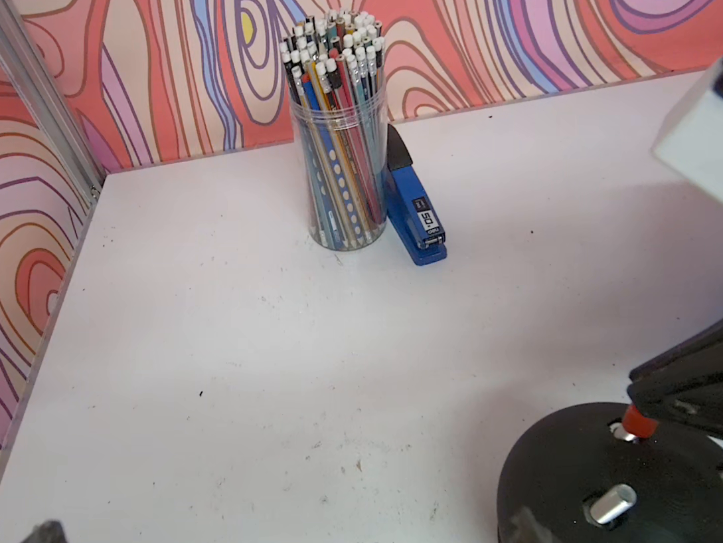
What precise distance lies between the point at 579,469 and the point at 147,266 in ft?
1.413

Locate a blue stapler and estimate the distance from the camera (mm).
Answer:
(413,207), 450 mm

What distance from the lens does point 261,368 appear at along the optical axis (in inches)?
15.33

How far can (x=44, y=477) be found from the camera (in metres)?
0.324

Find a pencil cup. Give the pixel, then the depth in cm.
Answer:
[340, 131], 37.6 cm

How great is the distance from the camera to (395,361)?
392 millimetres

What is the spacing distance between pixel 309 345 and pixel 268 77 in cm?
35.3

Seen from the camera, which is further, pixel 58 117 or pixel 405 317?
pixel 58 117

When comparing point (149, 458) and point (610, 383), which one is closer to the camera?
point (149, 458)

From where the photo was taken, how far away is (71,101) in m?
0.534

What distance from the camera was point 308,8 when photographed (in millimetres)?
535

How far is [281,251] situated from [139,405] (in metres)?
0.205

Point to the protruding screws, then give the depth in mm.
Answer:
(613, 505), 215 mm

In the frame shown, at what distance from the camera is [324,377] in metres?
0.384

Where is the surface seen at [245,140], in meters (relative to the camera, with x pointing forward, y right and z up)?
(0.625, -0.170, 0.174)

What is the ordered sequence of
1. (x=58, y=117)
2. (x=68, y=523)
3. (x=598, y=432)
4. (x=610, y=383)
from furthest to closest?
(x=58, y=117)
(x=610, y=383)
(x=68, y=523)
(x=598, y=432)

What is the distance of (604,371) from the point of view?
1.259 ft

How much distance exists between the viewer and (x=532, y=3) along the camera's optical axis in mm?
583

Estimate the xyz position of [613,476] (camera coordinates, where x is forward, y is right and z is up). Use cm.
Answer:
(22.7, 11.4, -9.0)

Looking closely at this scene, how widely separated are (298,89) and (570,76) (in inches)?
17.48
